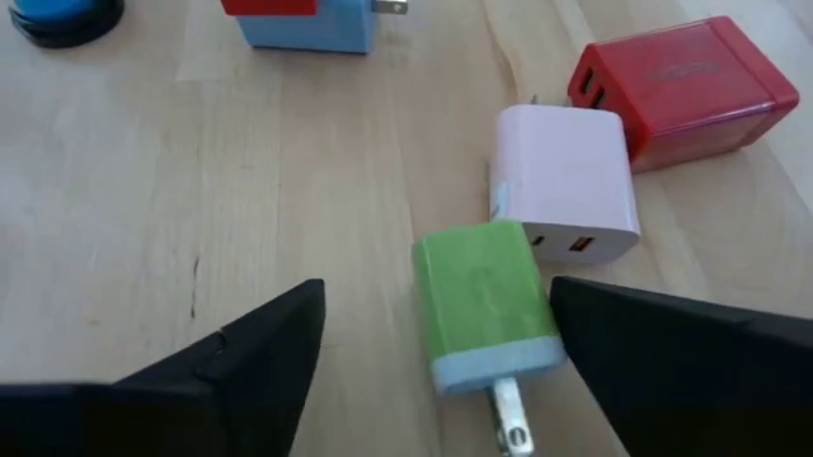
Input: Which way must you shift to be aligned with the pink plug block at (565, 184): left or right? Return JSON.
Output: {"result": "right"}
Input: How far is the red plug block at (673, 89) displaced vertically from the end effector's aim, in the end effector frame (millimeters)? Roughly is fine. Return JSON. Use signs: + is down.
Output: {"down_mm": -51}
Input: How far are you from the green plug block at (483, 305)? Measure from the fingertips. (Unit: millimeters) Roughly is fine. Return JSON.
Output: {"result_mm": 12}
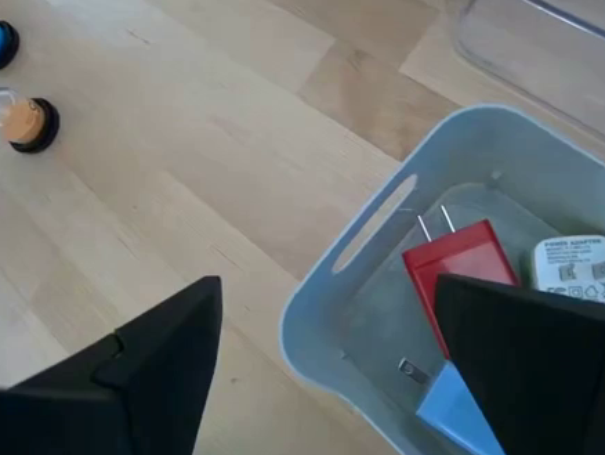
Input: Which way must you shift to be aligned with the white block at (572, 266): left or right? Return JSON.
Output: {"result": "right"}
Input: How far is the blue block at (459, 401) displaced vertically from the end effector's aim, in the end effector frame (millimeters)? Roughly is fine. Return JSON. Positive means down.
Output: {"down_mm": 83}
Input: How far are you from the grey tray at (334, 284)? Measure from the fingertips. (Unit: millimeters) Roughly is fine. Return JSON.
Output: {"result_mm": 106}
